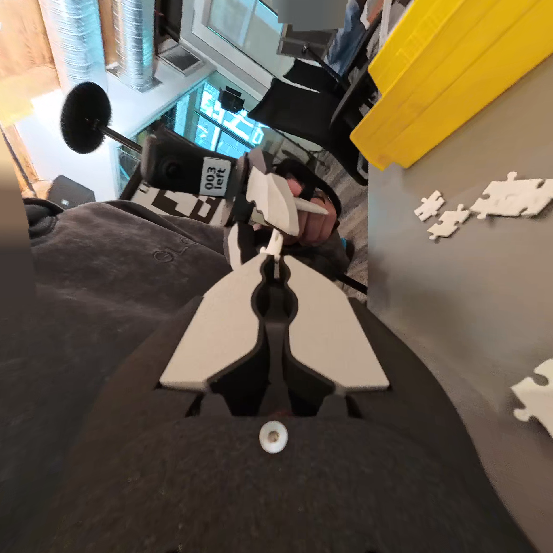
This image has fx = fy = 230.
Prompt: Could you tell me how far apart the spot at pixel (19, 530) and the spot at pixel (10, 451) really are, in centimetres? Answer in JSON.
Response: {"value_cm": 4.8}

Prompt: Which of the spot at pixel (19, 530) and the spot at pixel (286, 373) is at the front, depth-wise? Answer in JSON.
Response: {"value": "spot at pixel (286, 373)"}

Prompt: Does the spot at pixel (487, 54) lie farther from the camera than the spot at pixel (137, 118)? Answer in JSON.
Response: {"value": false}

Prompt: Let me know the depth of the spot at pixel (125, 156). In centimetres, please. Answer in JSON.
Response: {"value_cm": 334.1}

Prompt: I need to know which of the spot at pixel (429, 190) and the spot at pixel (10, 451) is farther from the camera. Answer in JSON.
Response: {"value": "spot at pixel (429, 190)"}

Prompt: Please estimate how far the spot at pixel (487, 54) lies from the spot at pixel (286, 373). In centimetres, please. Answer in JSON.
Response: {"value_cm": 34.6}

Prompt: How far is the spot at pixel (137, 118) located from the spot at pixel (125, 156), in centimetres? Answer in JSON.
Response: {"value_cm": 67.5}

